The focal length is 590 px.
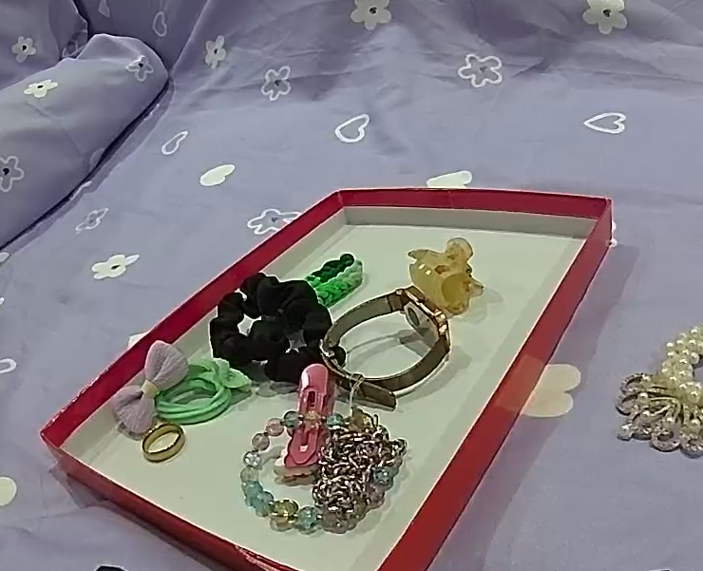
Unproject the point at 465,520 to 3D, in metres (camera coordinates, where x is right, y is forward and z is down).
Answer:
(0.040, 0.189, 0.081)

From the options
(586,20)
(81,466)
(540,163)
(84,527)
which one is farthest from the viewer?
(586,20)

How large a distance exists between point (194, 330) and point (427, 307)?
0.498 feet

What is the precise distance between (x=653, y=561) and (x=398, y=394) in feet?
0.454

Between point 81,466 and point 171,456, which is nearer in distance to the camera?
point 81,466

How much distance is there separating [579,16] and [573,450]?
46.0 centimetres

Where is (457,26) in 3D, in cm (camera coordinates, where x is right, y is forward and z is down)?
(10.2, 55.2, -27.0)

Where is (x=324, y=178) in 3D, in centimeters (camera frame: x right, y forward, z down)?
(-2.4, 51.7, -9.6)

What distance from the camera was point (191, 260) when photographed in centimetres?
44.8

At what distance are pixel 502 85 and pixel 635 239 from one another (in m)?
0.257

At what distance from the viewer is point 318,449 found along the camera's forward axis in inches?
9.19

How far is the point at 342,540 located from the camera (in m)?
0.197

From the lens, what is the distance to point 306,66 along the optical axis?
2.062 ft

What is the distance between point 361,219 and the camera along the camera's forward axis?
0.450 m

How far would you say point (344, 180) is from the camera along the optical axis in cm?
50.7

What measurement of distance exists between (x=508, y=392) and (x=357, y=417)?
0.065 meters

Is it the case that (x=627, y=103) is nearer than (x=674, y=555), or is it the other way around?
(x=674, y=555)

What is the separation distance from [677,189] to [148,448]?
0.372 meters

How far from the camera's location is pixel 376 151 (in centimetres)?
53.0

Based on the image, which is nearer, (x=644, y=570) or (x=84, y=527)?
(x=644, y=570)

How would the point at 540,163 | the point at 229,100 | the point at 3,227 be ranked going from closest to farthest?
the point at 540,163, the point at 3,227, the point at 229,100

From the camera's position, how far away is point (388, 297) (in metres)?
0.302

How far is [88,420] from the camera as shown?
0.960 feet
